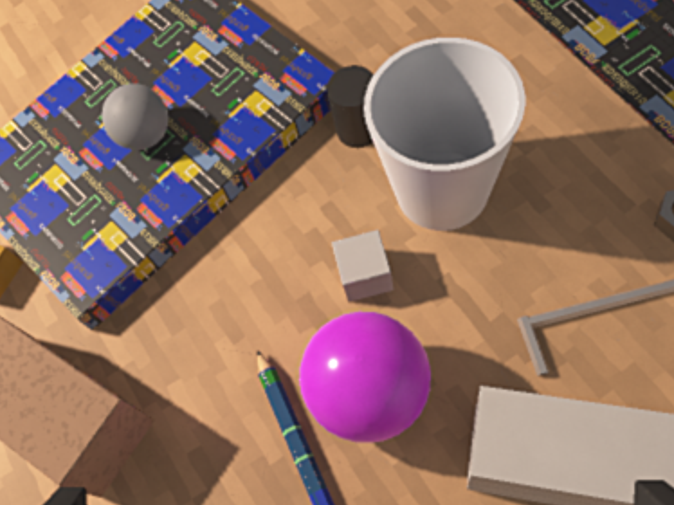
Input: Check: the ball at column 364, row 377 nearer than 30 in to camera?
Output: Yes
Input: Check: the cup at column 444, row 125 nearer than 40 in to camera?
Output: Yes
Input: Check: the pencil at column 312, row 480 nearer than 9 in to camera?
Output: No
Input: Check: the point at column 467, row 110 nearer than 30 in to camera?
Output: Yes
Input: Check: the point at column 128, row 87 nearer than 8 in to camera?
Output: No
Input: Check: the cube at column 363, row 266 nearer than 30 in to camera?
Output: Yes
